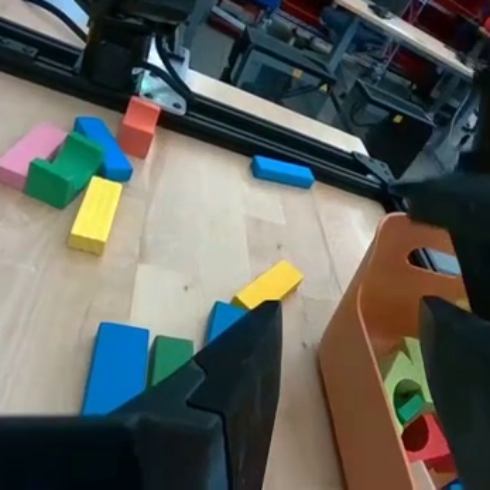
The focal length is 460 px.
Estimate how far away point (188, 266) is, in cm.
35.5
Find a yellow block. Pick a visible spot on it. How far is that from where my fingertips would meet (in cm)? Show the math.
Where the fingertips would meet: pixel (345, 316), depth: about 10.9 cm
Yellow block: pixel (92, 226), depth: about 31.8 cm
Forward = object depth - fingertip depth = 31.8 - 10.9 = 20.9 cm
Right of the fingertips: about -15.6 cm
Down from the fingertips: about -2.7 cm
Straight-line distance = sqrt(forward^2 + right^2 + down^2) = sqrt(20.9^2 + (-15.6)^2 + (-2.7)^2) = 26.2 cm
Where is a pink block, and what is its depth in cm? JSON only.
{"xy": [38, 144], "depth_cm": 35.4}
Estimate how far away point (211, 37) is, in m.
2.70
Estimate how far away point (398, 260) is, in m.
0.35
